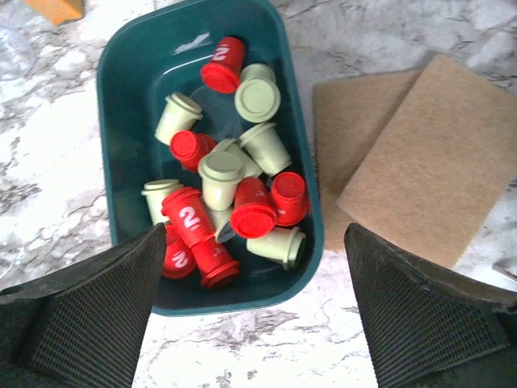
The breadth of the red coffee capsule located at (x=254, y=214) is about 30 mm.
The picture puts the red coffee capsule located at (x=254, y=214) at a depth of 236 mm.
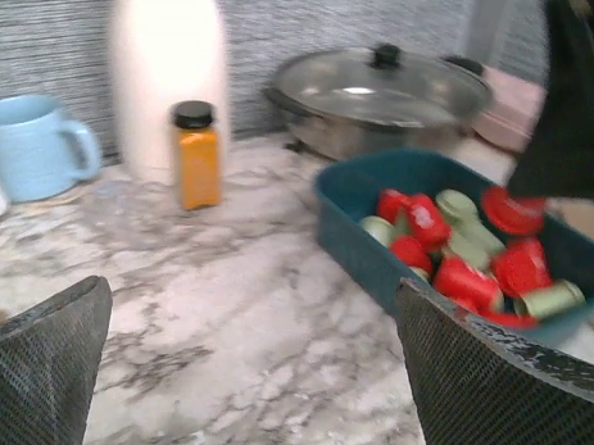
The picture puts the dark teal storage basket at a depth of 509 mm.
